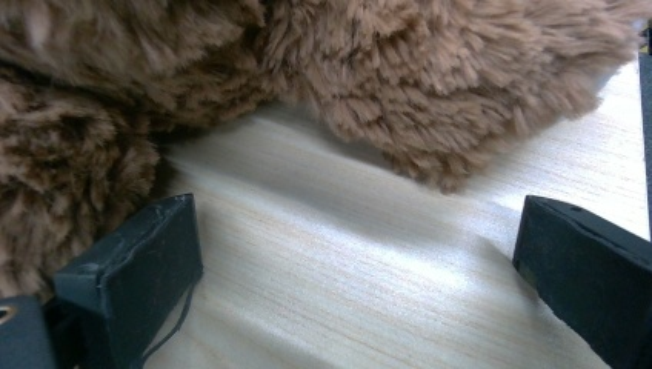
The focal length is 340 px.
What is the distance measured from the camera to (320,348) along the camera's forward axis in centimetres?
9.1

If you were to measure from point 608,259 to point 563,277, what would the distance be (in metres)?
0.01

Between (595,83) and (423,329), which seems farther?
(423,329)

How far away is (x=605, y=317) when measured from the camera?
2.48 inches

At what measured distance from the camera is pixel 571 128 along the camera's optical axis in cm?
12.1

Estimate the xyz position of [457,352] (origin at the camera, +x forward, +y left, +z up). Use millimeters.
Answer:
(90, -36, -46)

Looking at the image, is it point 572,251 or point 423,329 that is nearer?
point 572,251

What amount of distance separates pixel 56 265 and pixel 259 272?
49mm

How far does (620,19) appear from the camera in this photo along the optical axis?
6.7cm

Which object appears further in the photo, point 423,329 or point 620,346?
point 423,329

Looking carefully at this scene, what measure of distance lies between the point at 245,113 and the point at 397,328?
0.09 m

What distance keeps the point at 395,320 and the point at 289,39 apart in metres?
0.08

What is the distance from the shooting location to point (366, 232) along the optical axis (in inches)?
4.13

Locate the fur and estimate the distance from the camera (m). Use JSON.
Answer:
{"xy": [369, 69], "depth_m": 0.082}

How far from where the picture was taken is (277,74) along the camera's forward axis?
95 millimetres

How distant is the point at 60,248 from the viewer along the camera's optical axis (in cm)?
7.0

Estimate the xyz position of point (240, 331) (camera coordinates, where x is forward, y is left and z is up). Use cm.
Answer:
(9.4, 2.4, -4.2)

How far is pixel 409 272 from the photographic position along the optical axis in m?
0.10
